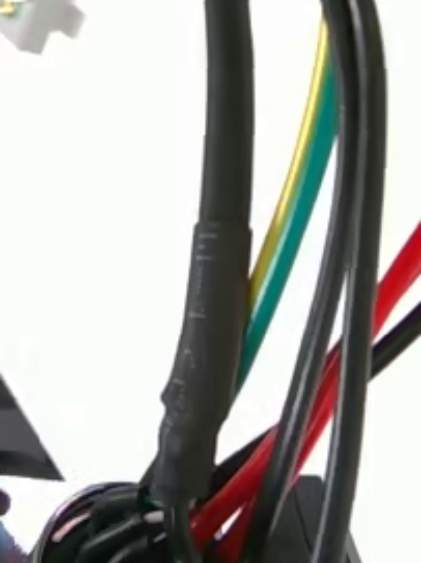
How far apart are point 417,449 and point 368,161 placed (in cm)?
30.8

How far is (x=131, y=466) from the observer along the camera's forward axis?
0.498 metres

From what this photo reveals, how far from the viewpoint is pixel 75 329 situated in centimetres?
54.4

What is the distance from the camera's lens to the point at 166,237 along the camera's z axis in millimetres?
489

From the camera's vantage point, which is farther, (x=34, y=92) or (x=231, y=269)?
(x=34, y=92)

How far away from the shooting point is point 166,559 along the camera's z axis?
9.6 centimetres

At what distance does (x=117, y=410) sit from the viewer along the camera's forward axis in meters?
0.510

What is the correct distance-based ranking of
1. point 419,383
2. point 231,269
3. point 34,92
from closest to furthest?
point 231,269 → point 419,383 → point 34,92

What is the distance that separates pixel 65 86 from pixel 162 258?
0.169m

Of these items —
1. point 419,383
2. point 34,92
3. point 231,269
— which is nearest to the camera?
point 231,269

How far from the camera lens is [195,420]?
88mm

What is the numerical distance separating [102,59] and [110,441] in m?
0.240

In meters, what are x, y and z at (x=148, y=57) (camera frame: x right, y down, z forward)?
(-0.031, -0.113, 0.398)

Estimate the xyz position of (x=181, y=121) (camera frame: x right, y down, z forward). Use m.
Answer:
(-0.017, -0.097, 0.487)

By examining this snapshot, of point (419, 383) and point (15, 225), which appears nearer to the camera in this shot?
point (419, 383)

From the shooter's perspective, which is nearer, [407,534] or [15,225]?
[407,534]

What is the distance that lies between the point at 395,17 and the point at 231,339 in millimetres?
341

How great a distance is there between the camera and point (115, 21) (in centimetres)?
37.3

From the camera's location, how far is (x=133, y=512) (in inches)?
3.90

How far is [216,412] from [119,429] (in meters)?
0.430

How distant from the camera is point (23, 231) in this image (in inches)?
23.41

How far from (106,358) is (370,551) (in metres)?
0.199

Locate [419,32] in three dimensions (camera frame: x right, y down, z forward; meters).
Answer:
(0.099, -0.117, 0.379)
